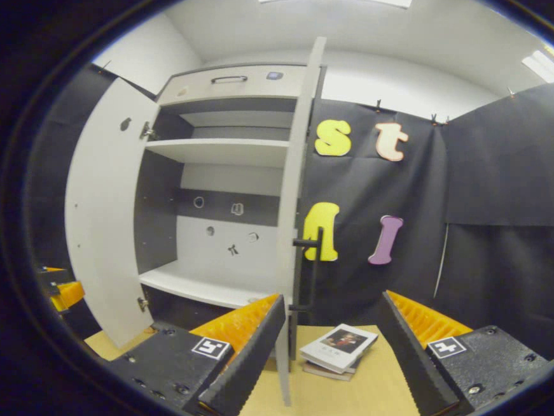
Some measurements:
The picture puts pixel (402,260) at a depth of 0.891 m.
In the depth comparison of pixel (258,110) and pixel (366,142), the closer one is pixel (258,110).
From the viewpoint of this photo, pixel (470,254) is 0.622 m away.
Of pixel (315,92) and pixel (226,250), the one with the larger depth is pixel (226,250).
